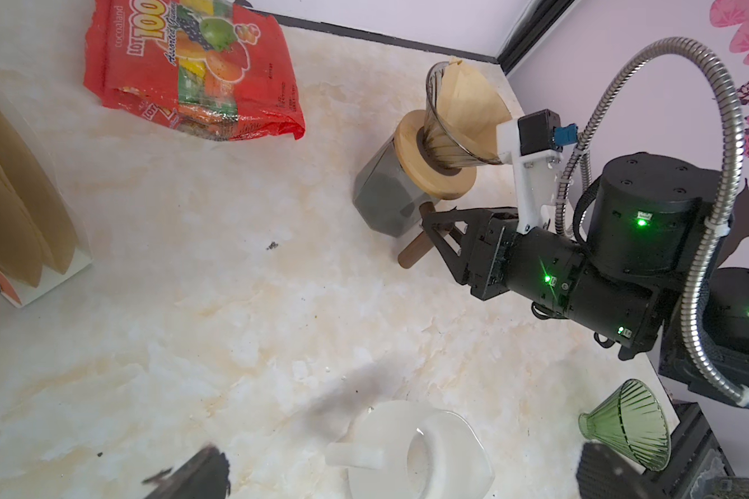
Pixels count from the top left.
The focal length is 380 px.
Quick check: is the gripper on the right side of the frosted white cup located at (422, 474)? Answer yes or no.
no
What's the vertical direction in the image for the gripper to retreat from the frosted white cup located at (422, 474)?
up
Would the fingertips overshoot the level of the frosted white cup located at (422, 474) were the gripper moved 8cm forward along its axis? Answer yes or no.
no
